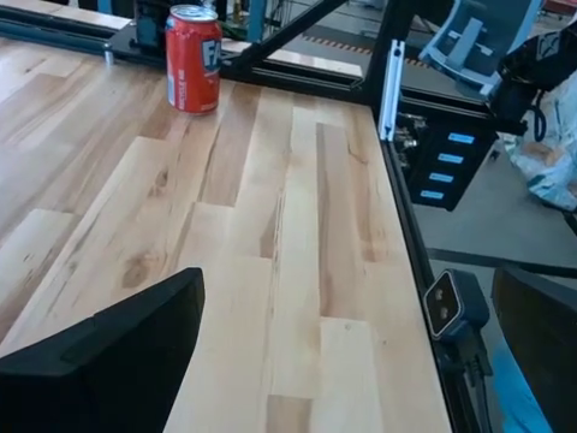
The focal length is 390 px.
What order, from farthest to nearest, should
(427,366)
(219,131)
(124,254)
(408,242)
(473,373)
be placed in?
(219,131)
(408,242)
(124,254)
(427,366)
(473,373)

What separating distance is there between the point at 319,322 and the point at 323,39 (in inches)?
132.87

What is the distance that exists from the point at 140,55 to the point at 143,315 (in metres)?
0.63

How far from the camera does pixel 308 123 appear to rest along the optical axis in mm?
578

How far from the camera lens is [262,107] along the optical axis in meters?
0.59

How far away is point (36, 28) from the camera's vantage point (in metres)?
0.62

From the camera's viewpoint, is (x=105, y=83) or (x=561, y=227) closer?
(x=105, y=83)

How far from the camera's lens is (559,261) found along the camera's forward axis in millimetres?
1833

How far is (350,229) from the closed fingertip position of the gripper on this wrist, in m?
0.31

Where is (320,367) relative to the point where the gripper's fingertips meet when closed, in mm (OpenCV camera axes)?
(7, 95, 185)

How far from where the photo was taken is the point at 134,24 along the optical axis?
2.208 feet

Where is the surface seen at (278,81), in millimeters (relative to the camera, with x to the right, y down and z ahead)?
(-16, -223, 645)

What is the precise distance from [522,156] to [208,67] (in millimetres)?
2598

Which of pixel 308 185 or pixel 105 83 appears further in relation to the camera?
pixel 105 83

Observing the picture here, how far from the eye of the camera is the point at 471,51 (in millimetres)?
2215

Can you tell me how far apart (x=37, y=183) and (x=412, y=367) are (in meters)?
0.39

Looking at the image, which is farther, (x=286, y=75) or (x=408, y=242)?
(x=286, y=75)

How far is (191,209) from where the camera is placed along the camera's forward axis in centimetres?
40.1

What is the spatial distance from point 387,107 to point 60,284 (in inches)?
18.85

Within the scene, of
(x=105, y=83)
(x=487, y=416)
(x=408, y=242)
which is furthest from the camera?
(x=105, y=83)

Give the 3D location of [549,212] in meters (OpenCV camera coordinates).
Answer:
(1.523, -0.025, 2.160)

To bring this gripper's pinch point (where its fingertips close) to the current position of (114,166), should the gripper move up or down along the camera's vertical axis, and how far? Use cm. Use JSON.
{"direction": "up", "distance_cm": 7.4}

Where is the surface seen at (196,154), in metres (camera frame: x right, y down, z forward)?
(-0.109, -0.074, 0.472)

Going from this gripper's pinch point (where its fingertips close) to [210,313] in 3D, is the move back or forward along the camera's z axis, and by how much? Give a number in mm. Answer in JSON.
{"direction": "forward", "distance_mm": 206}

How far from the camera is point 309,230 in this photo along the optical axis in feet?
1.33

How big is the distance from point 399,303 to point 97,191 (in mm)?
313

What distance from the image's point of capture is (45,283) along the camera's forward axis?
0.31 m
